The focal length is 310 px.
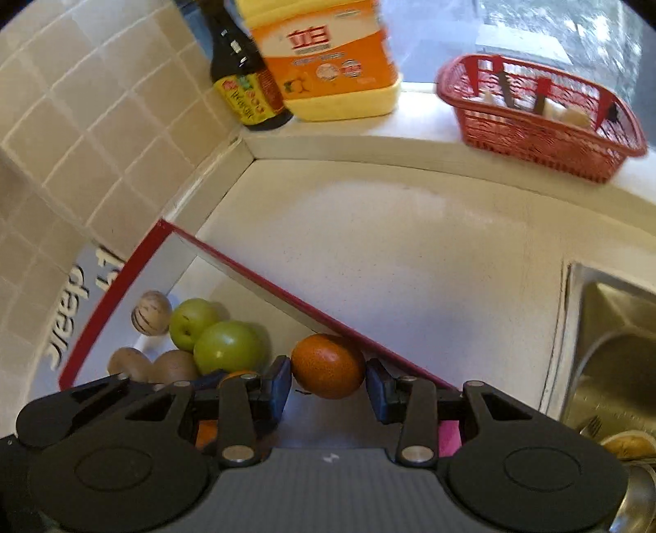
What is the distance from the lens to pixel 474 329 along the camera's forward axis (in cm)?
21.9

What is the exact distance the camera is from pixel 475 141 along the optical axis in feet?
0.80

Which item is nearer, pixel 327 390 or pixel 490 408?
pixel 490 408

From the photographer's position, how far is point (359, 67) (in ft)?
0.84

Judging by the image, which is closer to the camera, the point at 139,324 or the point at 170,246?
the point at 139,324

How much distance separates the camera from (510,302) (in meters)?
0.22

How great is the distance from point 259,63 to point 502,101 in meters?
0.28

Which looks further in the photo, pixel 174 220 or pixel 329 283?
pixel 174 220

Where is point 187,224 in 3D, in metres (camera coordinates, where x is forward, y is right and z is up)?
(0.369, -0.188, 0.087)

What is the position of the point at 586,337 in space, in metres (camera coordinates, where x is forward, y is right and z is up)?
(0.183, 0.213, -0.040)

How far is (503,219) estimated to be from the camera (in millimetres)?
257

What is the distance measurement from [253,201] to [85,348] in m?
0.27

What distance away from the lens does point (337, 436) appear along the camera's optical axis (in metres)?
0.19

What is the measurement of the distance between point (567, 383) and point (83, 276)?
22.64 inches

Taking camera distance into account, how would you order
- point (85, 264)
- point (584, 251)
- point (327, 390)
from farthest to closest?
point (85, 264) > point (584, 251) > point (327, 390)

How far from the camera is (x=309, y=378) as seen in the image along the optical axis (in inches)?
4.96

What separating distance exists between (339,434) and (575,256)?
25.7 cm

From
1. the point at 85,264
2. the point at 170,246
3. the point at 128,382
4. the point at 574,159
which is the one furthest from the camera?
the point at 85,264

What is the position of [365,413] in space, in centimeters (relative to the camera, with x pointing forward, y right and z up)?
(18.8, 2.4, -8.2)

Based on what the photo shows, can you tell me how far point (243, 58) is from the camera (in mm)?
282

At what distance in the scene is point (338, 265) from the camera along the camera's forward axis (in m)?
0.29

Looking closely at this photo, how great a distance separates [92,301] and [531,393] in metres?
0.51

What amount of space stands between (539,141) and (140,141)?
418 mm
